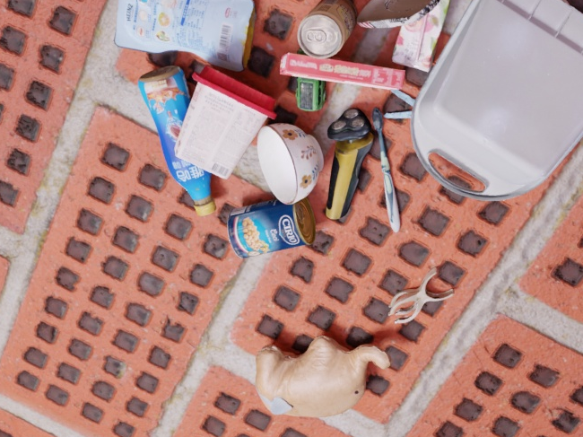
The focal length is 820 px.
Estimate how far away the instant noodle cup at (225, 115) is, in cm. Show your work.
Edge pixels: (240, 82), (198, 166)
Physical size ≈ 12.6 cm
Size in the image = √((240 - 198)² + (166 - 82)²) = 94 px
Depth = focal length · physical size / size in the image = 820 · 12.6 / 94 = 109.9 cm
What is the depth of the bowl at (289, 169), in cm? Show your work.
Edge pixels: (288, 123), (288, 204)
Physical size ≈ 11.2 cm
Size in the image = 204 - 123 = 81 px
Depth = focal length · physical size / size in the image = 820 · 11.2 / 81 = 113.4 cm
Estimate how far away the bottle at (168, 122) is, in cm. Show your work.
Edge pixels: (157, 69), (206, 215)
Physical size ≈ 21.9 cm
Size in the image = √((206 - 157)² + (215 - 69)²) = 154 px
Depth = focal length · physical size / size in the image = 820 · 21.9 / 154 = 116.6 cm
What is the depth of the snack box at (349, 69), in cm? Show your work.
Edge pixels: (280, 62), (404, 80)
Physical size ≈ 16.1 cm
Size in the image = √((404 - 280)² + (80 - 62)²) = 125 px
Depth = focal length · physical size / size in the image = 820 · 16.1 / 125 = 105.6 cm
